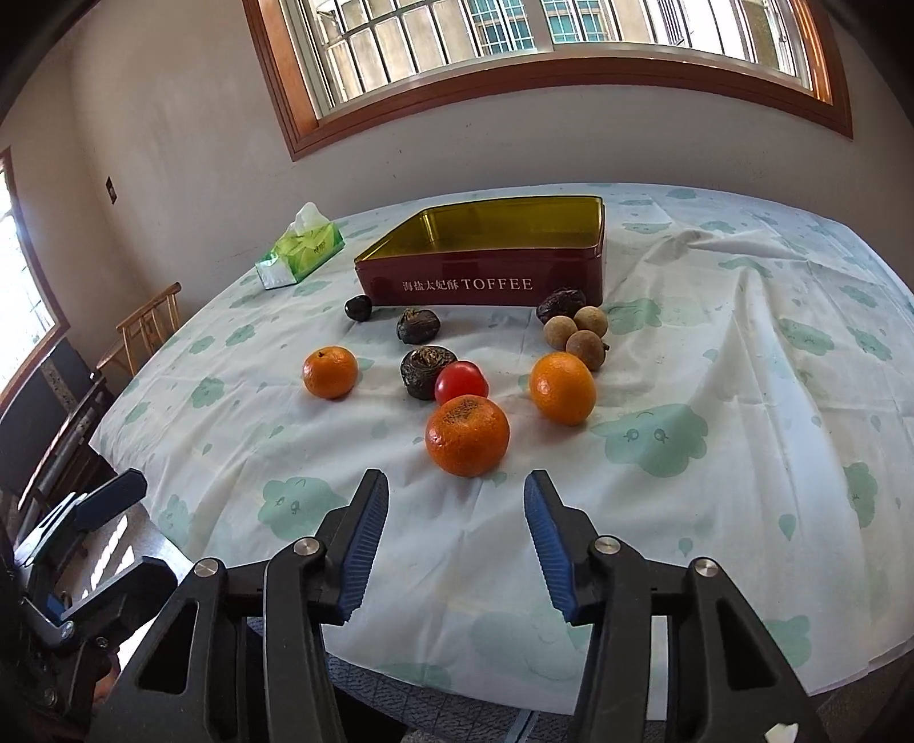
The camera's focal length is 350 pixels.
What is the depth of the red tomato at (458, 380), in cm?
19.9
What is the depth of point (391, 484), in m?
0.18
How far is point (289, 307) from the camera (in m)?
0.42
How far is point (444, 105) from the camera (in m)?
0.62
